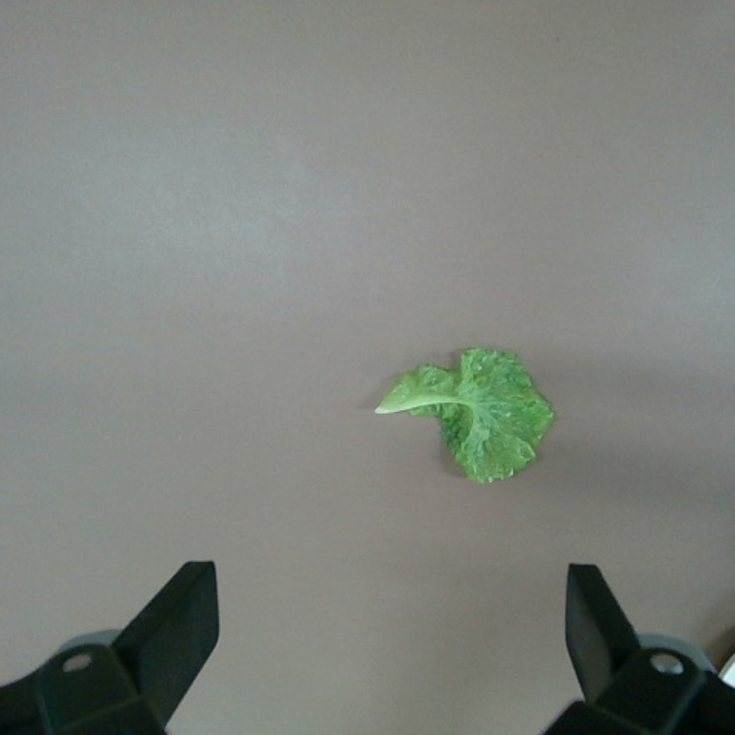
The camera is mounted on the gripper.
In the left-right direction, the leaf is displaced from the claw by 67 mm to the right.
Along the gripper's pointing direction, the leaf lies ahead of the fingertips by 422 mm.
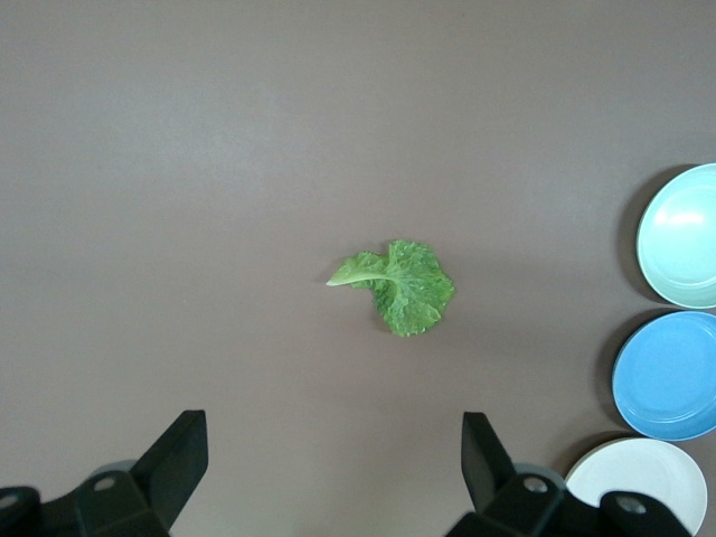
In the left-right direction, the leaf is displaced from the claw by 77 mm to the right.
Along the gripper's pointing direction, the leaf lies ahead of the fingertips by 434 mm.
